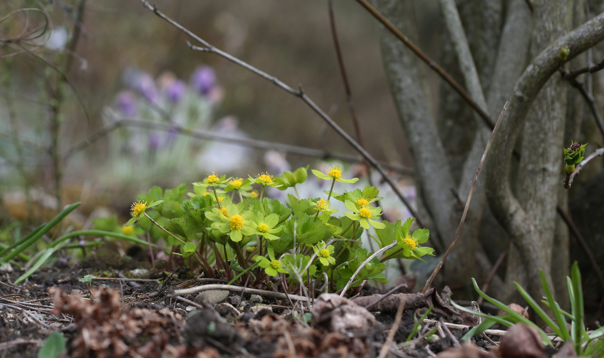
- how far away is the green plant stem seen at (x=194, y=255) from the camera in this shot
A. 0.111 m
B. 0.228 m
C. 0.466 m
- C
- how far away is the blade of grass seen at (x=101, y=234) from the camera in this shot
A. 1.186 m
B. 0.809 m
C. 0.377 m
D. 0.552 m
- D
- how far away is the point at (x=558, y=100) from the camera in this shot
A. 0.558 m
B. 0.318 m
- A
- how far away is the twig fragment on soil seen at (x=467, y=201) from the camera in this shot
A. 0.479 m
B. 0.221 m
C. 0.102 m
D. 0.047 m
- A
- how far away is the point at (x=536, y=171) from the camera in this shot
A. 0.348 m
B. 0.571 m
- B
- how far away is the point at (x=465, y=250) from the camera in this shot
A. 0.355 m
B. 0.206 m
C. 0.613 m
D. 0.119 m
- C
